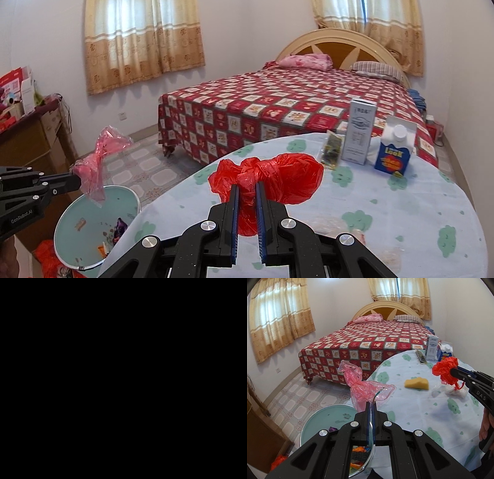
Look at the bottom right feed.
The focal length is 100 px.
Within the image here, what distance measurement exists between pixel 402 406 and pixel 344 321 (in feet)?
9.96

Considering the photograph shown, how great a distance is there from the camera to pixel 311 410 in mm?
983

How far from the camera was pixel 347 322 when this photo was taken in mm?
2556

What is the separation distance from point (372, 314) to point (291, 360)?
2.14 meters

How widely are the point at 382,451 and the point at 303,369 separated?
1.40 meters

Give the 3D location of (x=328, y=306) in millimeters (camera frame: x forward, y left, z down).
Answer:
(2067, 1169, -2034)

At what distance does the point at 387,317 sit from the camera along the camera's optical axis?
2.17 meters

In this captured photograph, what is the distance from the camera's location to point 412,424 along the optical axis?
20.0 cm

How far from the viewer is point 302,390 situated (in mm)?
1281

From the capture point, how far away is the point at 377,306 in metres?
2.05

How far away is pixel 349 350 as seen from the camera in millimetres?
778

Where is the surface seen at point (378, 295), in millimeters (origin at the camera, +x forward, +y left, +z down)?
(1891, -209, -2100)

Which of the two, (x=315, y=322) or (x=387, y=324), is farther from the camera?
(x=315, y=322)

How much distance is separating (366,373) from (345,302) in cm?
258.8

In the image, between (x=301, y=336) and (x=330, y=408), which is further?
(x=301, y=336)

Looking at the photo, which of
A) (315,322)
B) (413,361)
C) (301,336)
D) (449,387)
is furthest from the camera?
(315,322)

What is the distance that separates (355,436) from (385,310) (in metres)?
2.68

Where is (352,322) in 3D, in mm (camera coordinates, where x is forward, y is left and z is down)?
(2081, 428, -1325)

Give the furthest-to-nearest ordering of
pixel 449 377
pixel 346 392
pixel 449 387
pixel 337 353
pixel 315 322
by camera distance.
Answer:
1. pixel 315 322
2. pixel 346 392
3. pixel 337 353
4. pixel 449 387
5. pixel 449 377

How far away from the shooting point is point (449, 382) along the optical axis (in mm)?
169

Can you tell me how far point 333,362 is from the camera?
920 mm

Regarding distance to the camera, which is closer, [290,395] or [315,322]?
[290,395]

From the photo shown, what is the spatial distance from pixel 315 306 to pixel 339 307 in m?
0.82
